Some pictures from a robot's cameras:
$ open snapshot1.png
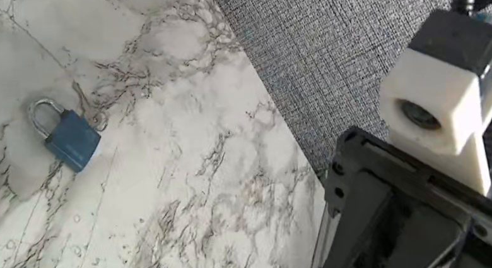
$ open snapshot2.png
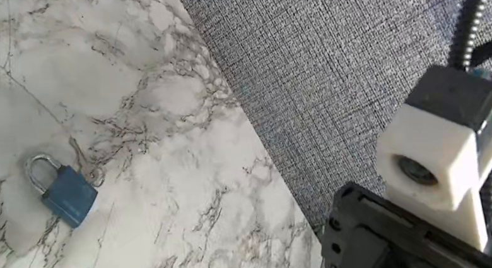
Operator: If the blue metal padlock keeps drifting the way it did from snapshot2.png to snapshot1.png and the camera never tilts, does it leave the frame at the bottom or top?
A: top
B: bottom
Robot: A
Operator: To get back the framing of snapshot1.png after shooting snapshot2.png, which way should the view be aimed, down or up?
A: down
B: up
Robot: A
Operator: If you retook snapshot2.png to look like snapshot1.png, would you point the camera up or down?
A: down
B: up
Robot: A
